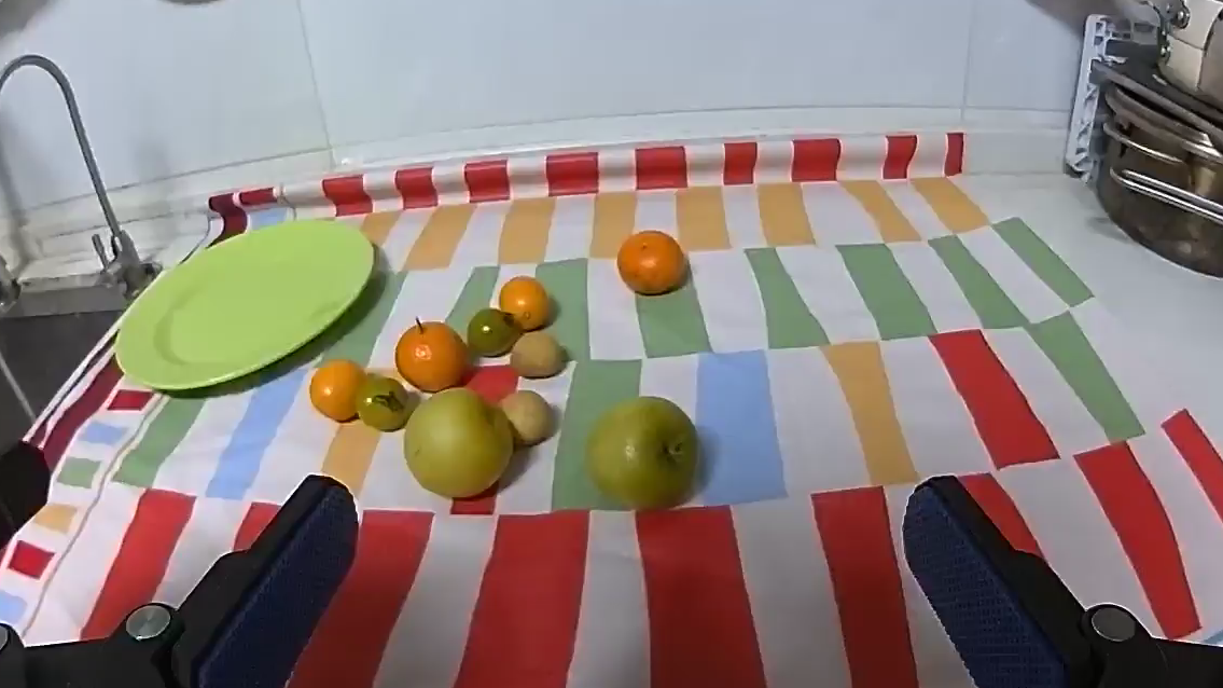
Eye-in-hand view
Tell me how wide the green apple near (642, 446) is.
0.048 m.
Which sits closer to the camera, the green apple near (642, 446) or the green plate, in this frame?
The green apple.
